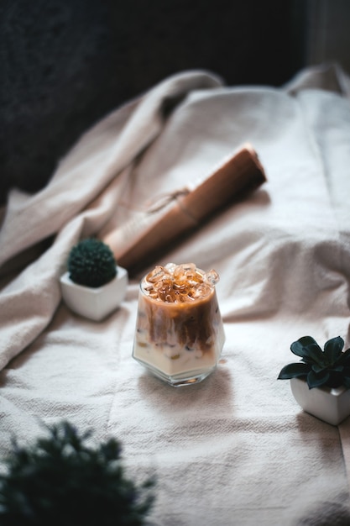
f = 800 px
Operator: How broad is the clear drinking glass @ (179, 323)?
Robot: 7.0 cm.
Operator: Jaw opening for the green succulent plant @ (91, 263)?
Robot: 4.6 cm.
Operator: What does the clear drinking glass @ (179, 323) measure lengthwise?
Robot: 9.8 cm.
